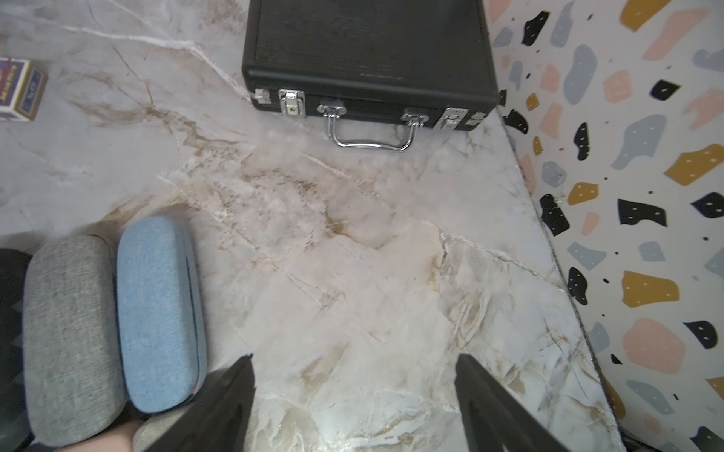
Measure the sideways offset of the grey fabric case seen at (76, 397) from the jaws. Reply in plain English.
To line the gripper up with the grey fabric case seen at (76, 397), it needs to move 22.3 centimetres to the left.
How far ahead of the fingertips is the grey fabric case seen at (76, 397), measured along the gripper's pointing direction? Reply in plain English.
Projected onto the approach axis, the distance from the fingertips to the grey fabric case seen at (76, 397) comes to 5.8 centimetres.
